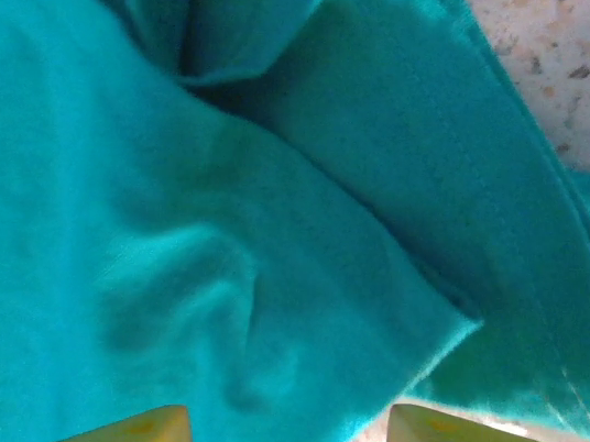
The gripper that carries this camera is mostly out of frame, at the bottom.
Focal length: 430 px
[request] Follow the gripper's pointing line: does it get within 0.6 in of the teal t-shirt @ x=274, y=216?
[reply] No.
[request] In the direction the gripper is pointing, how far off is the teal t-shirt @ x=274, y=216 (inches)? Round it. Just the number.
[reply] 1
